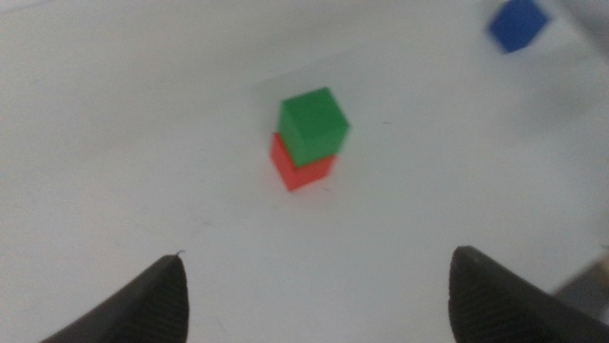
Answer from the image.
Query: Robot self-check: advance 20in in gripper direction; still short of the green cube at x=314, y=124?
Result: no
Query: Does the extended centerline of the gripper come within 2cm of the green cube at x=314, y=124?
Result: no
